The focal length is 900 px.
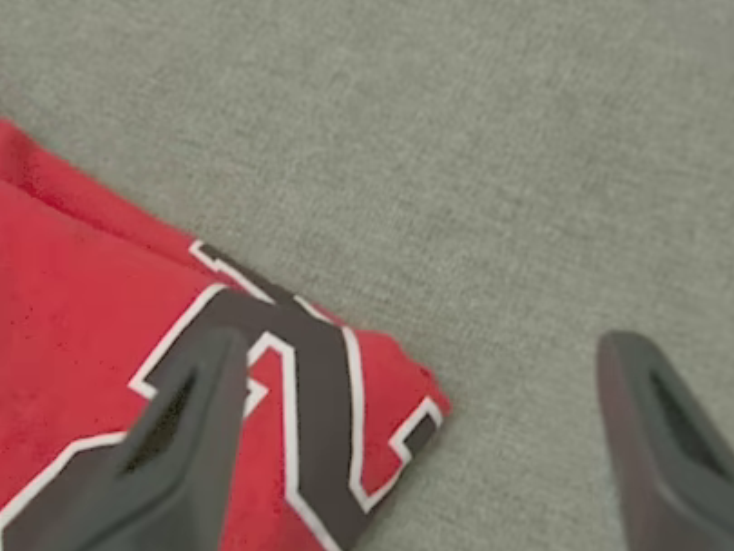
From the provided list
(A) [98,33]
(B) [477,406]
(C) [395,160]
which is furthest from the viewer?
(A) [98,33]

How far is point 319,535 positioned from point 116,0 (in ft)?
0.640

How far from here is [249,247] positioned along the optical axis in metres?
0.244

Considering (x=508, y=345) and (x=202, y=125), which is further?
(x=202, y=125)

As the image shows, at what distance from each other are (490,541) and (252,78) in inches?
6.07

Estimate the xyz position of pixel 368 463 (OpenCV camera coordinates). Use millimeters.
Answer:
(0, 42, 198)

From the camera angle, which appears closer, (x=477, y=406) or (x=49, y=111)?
(x=477, y=406)

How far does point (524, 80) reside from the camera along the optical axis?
25.8cm

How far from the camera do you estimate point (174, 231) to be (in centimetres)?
24.3

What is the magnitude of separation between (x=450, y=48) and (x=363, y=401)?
0.121 metres

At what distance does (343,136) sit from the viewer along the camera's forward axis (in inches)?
10.10

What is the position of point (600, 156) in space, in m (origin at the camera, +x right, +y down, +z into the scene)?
(0.064, -0.033, 0.242)

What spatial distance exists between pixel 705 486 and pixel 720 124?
18.6cm

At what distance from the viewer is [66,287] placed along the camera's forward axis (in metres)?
0.224

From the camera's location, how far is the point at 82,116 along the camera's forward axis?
275 mm

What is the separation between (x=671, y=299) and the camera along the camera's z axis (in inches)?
8.66

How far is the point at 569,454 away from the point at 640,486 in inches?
4.92

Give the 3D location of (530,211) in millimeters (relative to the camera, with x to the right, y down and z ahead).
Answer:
(44, -18, 237)

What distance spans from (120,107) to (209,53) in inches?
1.27

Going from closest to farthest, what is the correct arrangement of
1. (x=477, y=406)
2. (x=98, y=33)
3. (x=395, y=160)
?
(x=477, y=406) < (x=395, y=160) < (x=98, y=33)

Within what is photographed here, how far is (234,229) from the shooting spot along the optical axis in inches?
9.76

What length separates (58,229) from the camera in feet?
0.760
